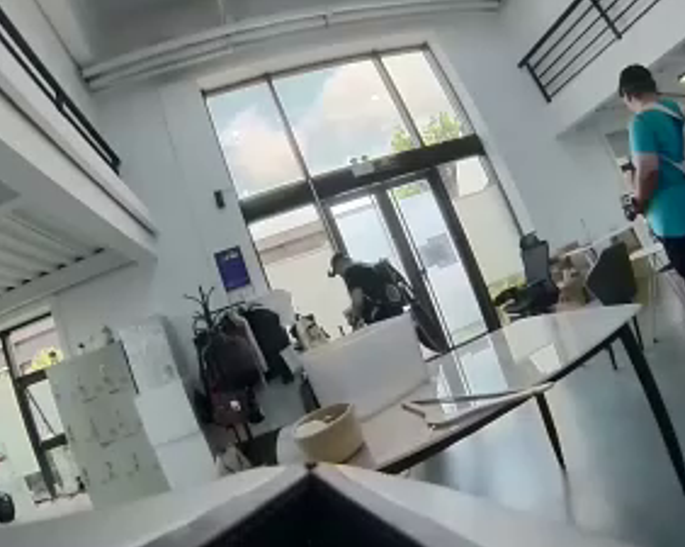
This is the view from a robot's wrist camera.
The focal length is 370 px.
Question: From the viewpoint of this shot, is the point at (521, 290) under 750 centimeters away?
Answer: yep

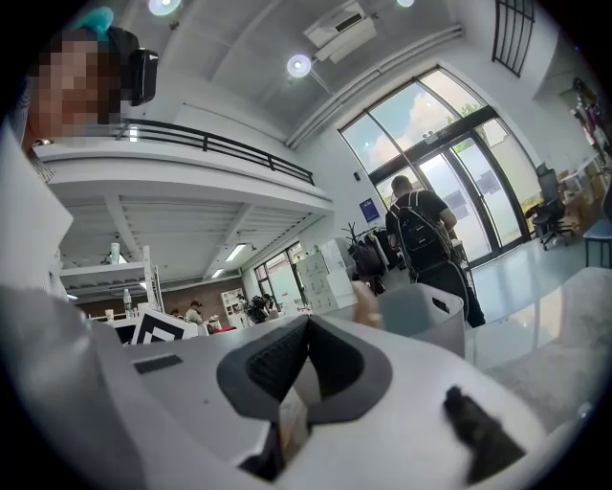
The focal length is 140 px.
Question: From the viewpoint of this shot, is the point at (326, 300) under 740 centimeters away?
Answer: yep

